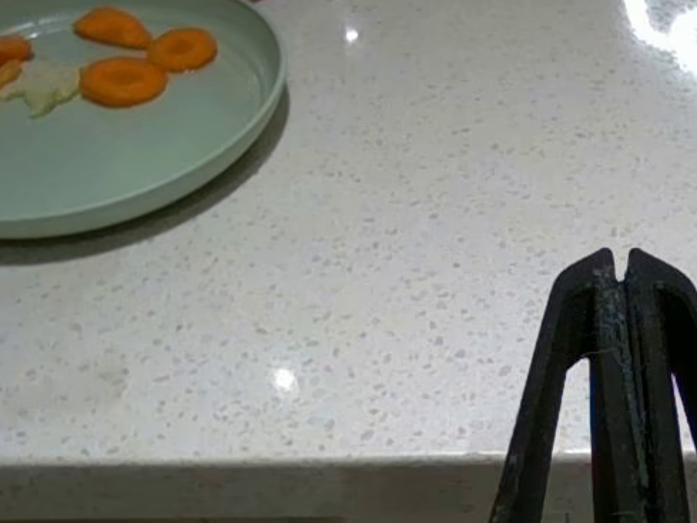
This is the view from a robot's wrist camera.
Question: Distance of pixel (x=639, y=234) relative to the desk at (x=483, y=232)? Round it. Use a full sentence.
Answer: The distance from the desk at (x=483, y=232) to pixel (x=639, y=234) is 7cm.

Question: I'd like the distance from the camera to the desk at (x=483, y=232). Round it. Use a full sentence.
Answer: Measured from the camera, the desk at (x=483, y=232) is 41cm away.

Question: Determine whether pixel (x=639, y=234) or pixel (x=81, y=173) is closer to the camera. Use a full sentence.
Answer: When pixel (x=639, y=234) and pixel (x=81, y=173) are compared by distance to the camera, the closer is pixel (x=639, y=234).

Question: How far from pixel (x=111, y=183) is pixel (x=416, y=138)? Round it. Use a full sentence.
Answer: The 3D distance between pixel (x=416, y=138) and pixel (x=111, y=183) comes to 14cm.

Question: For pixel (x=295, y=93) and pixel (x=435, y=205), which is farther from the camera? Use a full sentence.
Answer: For pixel (x=295, y=93) versus pixel (x=435, y=205), the deeper object is pixel (x=295, y=93).

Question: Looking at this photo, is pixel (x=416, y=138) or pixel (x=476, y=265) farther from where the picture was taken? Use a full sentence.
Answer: When pixel (x=416, y=138) and pixel (x=476, y=265) are compared by camera distance, the farther is pixel (x=416, y=138).

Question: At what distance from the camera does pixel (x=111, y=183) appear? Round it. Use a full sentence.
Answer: The range from the camera to pixel (x=111, y=183) is 45cm.

